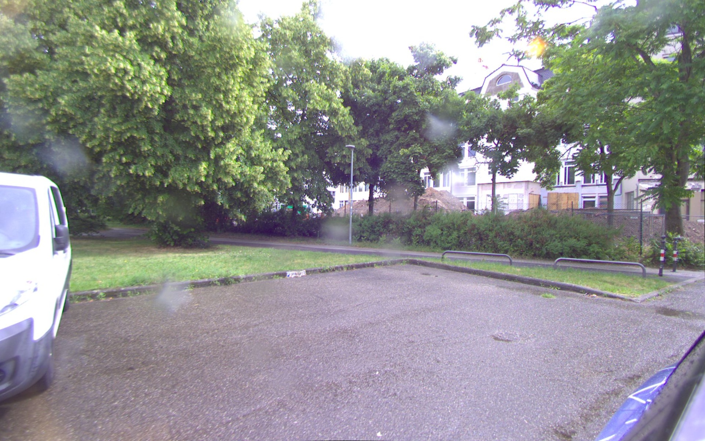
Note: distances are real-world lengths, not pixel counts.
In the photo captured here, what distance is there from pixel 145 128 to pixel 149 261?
415 cm

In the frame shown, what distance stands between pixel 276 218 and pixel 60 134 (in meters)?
13.6

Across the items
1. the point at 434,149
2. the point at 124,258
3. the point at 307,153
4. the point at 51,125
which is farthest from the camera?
the point at 307,153

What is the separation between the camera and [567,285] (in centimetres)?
749

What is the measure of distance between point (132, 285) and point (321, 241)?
1171 centimetres

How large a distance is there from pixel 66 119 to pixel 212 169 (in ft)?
15.1

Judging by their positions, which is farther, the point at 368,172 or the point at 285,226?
the point at 285,226

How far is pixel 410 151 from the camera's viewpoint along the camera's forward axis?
54.9 ft

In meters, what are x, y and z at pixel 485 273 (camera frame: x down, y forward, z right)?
(1.37, 8.97, 3.39)

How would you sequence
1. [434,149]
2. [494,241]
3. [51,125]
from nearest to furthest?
[51,125] → [494,241] → [434,149]

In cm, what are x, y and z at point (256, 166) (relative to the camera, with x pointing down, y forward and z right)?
(-191, 1455, -365)

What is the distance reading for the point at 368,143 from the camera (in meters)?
20.2

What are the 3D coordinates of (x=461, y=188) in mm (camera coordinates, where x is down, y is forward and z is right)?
(-4096, 55397, 17287)

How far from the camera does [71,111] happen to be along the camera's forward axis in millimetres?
10993

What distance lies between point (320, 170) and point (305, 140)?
172cm

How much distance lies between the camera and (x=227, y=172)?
11.9 m

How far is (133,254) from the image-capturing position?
11.4m

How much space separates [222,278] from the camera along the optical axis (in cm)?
761

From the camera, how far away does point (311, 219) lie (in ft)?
70.6

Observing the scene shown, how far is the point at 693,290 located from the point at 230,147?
41.0ft

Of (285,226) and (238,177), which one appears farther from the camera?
(285,226)

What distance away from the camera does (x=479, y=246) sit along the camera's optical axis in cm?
1479

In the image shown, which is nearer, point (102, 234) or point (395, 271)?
point (395, 271)
